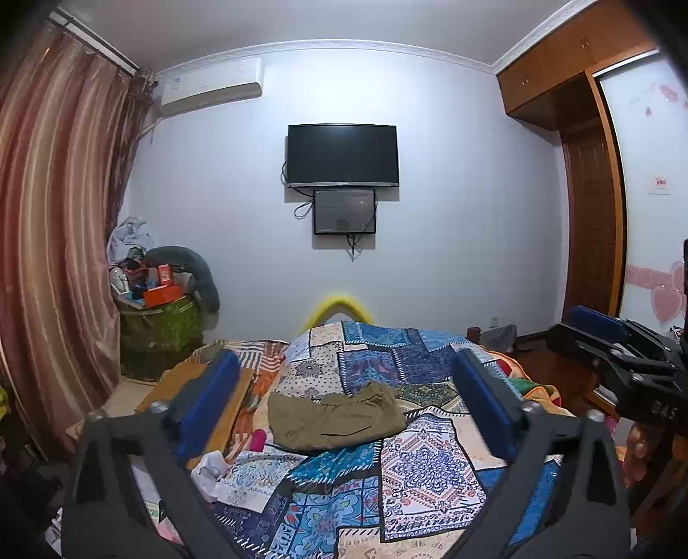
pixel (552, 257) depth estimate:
192 cm
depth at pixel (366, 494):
32 cm
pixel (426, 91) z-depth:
161 cm
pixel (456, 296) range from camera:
189 cm
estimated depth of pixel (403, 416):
53 cm
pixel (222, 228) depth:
166 cm
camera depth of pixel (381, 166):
162 cm
